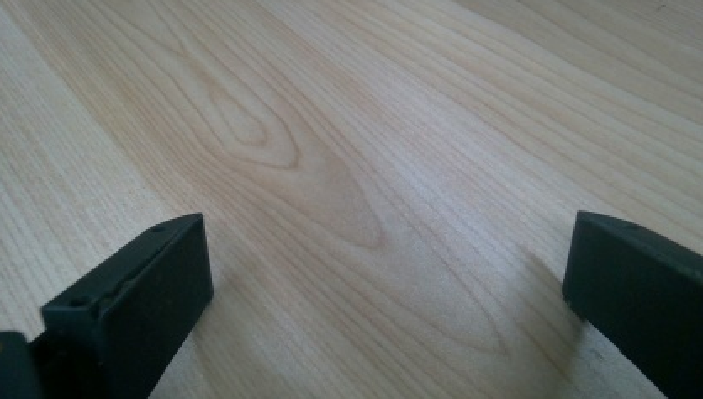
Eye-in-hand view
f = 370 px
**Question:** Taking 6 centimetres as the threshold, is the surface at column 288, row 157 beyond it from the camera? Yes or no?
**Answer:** Yes.

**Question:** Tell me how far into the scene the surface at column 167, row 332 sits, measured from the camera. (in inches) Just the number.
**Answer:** 2.6

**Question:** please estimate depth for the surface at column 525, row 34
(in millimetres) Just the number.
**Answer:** 139

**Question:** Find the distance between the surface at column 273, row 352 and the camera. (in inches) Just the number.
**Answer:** 3.5

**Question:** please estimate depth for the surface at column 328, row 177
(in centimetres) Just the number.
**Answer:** 11.2

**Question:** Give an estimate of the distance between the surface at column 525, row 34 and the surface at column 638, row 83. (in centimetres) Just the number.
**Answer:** 4.3

